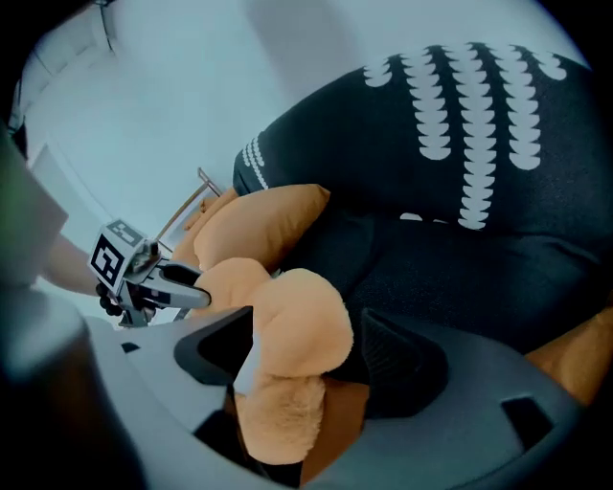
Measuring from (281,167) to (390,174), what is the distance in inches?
13.04

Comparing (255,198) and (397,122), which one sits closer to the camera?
(397,122)

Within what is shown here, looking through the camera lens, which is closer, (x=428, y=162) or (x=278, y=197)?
(x=428, y=162)

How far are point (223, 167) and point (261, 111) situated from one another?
73.8 centimetres

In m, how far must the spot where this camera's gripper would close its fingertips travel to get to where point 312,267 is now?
0.181

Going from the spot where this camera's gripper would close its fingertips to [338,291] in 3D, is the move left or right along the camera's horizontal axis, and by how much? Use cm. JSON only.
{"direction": "right", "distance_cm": 5.9}

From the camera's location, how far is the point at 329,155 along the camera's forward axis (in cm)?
29.1

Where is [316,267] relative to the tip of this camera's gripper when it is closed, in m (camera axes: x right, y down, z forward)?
(0.025, -0.006, 0.176)

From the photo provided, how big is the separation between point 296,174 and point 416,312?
423 mm

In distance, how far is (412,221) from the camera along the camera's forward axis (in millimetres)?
243

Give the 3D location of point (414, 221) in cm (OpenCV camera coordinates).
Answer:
(20.5, -4.3, 24.1)

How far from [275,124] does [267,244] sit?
0.364 m

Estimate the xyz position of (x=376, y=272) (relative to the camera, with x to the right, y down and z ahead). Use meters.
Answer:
(0.115, 0.048, 0.225)

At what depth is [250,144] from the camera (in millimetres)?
482

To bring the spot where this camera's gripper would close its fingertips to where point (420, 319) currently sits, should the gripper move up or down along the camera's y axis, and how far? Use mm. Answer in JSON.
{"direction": "down", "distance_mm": 43}

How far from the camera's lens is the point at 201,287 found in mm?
185

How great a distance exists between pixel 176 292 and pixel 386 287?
0.292 meters

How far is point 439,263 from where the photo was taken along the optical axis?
17.2cm

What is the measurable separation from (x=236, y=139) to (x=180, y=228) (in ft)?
2.789

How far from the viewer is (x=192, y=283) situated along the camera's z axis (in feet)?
0.688

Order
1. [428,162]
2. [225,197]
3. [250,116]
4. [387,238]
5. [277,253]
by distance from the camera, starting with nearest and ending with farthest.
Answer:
[428,162] < [387,238] < [277,253] < [250,116] < [225,197]

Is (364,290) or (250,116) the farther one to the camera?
(250,116)

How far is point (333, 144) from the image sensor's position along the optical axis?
0.266m

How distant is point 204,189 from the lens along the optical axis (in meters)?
0.891

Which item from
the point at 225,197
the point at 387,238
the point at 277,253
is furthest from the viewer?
the point at 225,197

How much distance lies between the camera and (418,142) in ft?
0.520

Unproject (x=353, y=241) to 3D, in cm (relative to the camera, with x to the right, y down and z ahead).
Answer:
(9.2, -0.4, 28.1)
